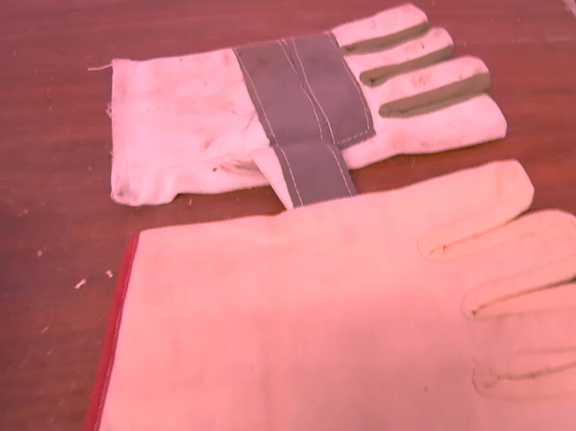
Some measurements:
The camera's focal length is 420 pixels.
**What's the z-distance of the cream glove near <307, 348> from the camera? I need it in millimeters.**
~189 millimeters

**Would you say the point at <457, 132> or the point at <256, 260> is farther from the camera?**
the point at <457, 132>

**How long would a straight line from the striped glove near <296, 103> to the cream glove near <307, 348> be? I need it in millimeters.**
~163 millimeters

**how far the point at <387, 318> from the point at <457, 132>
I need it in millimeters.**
~135 millimeters

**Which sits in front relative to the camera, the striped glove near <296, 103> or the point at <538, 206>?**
the point at <538, 206>

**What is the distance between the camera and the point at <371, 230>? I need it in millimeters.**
~220 millimeters

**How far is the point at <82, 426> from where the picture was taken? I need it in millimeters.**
~202 millimeters

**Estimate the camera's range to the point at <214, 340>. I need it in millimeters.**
~197 millimeters

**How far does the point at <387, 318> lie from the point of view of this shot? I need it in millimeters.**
~192 millimeters

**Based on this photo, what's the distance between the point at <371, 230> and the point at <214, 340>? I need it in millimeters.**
~92 millimeters

